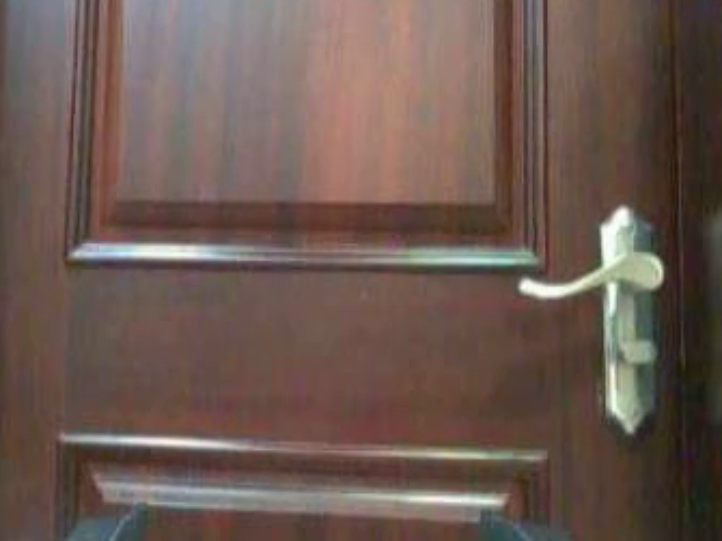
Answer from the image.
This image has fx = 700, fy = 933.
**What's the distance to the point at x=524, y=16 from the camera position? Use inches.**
26.0 inches.

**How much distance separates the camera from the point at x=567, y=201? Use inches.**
25.4 inches.

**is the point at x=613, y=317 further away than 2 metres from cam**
No.

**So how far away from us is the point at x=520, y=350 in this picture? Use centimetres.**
63.0 centimetres.

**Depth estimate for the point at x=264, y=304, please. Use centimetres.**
62.6 centimetres.

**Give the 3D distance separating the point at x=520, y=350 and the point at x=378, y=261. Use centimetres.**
13.7 centimetres.

